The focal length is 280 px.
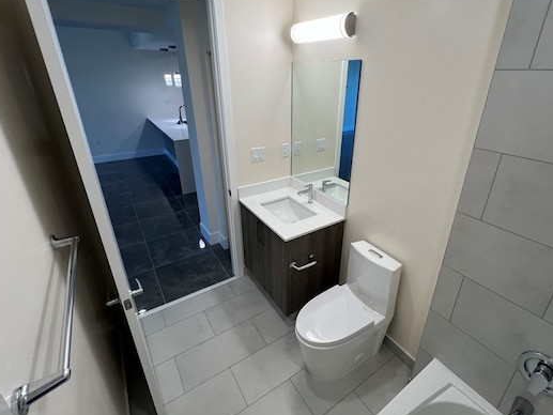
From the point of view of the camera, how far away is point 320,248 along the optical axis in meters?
2.02

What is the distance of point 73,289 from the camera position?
0.99 metres

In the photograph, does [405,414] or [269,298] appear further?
[269,298]

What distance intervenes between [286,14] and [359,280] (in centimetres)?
192

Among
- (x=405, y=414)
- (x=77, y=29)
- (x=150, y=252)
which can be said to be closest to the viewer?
(x=405, y=414)

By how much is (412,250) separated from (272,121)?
1.39 meters

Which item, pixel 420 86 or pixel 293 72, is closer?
pixel 420 86

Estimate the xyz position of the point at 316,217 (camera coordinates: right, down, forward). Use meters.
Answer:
(0.30, 0.07, 2.05)

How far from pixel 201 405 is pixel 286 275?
0.85 m

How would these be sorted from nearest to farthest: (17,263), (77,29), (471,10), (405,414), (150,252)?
(17,263)
(471,10)
(405,414)
(150,252)
(77,29)

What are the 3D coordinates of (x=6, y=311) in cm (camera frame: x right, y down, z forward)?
(-55, 21, 65)

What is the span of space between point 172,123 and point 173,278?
3503 millimetres

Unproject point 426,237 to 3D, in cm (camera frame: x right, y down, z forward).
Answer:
(82, 16, 146)

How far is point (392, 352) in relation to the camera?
1935 mm

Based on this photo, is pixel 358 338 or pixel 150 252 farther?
pixel 150 252

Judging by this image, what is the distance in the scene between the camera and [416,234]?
1514mm

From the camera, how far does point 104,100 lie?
5.48m

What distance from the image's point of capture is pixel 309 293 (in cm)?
214

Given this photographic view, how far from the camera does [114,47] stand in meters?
5.27

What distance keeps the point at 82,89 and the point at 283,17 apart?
4.92m

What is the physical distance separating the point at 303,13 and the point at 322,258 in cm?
174

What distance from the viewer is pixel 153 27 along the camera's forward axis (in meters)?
3.29

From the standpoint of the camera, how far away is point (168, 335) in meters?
2.15
